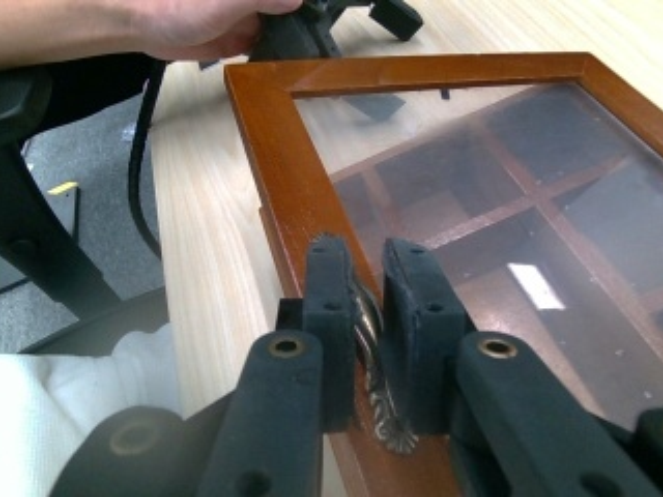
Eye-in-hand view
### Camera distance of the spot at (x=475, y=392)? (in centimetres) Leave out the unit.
6.6

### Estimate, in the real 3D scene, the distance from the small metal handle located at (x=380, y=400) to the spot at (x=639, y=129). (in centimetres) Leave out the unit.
23.7

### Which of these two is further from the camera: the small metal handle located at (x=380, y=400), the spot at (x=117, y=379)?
spot at (x=117, y=379)

